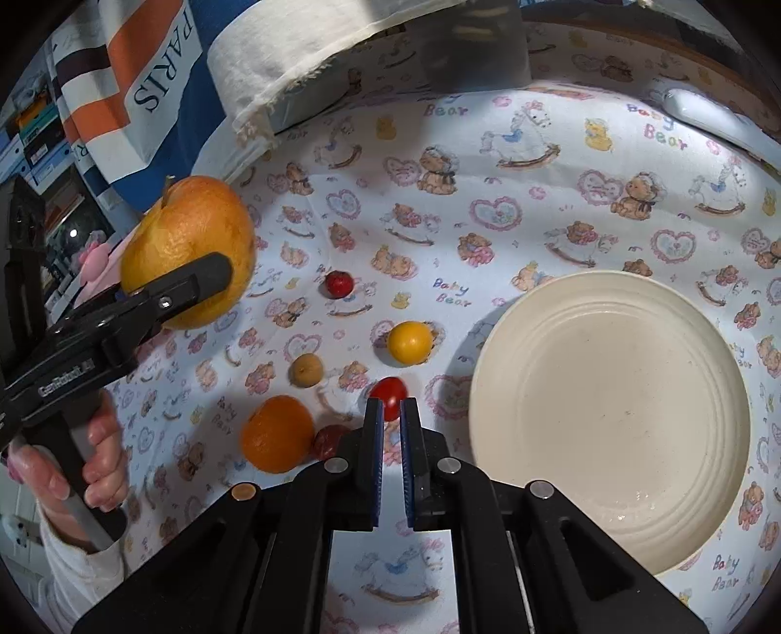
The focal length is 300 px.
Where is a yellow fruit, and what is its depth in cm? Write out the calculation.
Position in the image: (410, 340)
Edges: (387, 343), (433, 343)
Size in the image = 433 − 387 = 46 px
Physical size ≈ 2.9 cm
Depth = focal length × physical size ÷ size in the image = 300 × 2.9 ÷ 46 = 18.9 cm
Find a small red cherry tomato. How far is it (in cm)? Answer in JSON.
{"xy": [326, 441], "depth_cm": 16.0}
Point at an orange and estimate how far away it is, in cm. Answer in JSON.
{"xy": [277, 434], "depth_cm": 15.0}
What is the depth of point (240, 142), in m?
0.120
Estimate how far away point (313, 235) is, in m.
0.296
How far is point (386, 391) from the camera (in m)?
0.171
